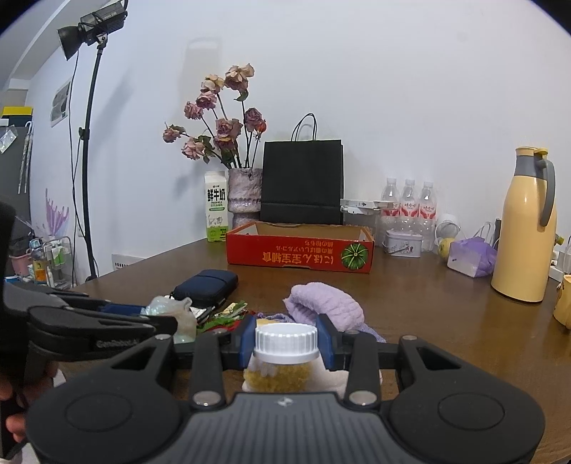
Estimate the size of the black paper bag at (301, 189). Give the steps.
True size ≈ 25.3 cm
Opposite edges: (301, 223), (303, 141)
Apparent size = sqrt((303 - 301)^2 + (223 - 141)^2) = 82 px
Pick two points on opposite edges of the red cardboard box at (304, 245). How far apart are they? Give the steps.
True size ≈ 32.2 cm
Opposite edges: (226, 240), (373, 250)
Apparent size = sqrt((373 - 226)^2 + (250 - 240)^2) = 147 px
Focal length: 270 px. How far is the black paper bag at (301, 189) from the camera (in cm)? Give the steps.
Depth = focal length * true size / apparent size = 270 * 25.3 / 82 = 83.3 cm
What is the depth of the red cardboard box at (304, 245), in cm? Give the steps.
Depth = focal length * true size / apparent size = 270 * 32.2 / 147 = 59.1 cm
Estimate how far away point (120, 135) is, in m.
1.101
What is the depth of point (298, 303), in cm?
32.5
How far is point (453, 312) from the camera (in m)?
0.364
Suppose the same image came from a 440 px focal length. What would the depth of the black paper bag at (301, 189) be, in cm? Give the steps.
Depth = focal length * true size / apparent size = 440 * 25.3 / 82 = 135.8 cm
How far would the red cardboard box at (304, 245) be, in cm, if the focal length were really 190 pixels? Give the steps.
Depth = focal length * true size / apparent size = 190 * 32.2 / 147 = 41.6 cm
